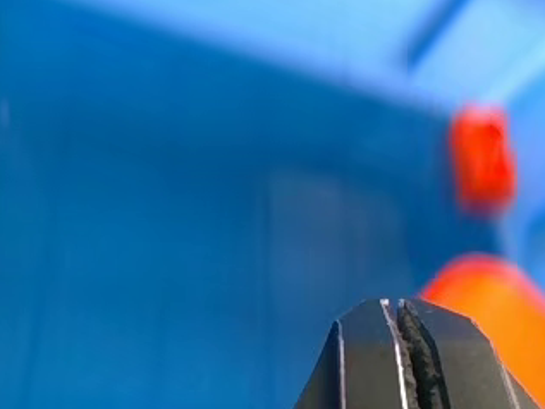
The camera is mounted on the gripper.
I'm checking: the spot at pixel (330,79) further than 32 centimetres from the camera? Reply YES or NO.
Answer: NO
I'm checking: the spot at pixel (401,42) further than 50 centimetres from the camera? Reply YES or NO.
Answer: NO
I'm checking: the spot at pixel (54,375) further than 10 centimetres from the camera? Reply YES or NO.
Answer: YES
I'm checking: the spot at pixel (380,143) further than 40 centimetres from the camera? Reply YES or NO.
Answer: NO
I'm checking: the spot at pixel (183,329) further than 30 centimetres from the camera? Reply YES or NO.
Answer: NO
